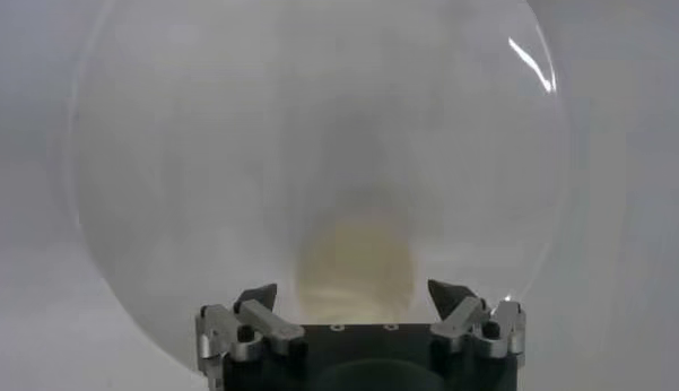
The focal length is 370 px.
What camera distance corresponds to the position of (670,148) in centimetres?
31.7

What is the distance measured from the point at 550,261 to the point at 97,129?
0.328 meters

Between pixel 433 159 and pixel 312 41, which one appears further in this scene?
pixel 433 159

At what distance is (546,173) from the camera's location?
272 millimetres

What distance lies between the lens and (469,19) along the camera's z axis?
0.246 meters

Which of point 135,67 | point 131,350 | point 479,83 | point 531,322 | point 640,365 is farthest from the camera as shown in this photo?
point 640,365

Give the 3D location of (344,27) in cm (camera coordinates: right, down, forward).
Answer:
(0.3, -10.6, 23.7)

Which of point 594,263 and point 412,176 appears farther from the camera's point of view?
point 594,263

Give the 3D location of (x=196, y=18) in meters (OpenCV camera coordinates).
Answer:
(-0.081, -0.099, 0.210)

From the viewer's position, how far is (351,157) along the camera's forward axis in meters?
0.250

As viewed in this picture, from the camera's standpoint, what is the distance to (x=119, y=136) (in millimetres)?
205

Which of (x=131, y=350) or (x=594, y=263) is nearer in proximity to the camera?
(x=131, y=350)

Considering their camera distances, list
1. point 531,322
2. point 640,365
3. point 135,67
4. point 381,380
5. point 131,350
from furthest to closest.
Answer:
1. point 640,365
2. point 531,322
3. point 131,350
4. point 135,67
5. point 381,380

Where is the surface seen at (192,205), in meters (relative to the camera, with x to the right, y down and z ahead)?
(-0.091, 0.006, 0.229)

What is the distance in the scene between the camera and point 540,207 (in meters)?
0.276

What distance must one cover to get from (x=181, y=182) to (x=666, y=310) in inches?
16.99

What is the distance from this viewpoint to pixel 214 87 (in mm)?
223

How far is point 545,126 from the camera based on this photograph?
263mm

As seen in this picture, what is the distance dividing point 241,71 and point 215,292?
0.139m

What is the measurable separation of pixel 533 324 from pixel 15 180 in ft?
1.231

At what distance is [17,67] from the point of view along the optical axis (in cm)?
20.4

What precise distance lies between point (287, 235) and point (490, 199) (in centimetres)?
15.0

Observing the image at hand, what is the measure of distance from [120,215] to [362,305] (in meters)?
0.165
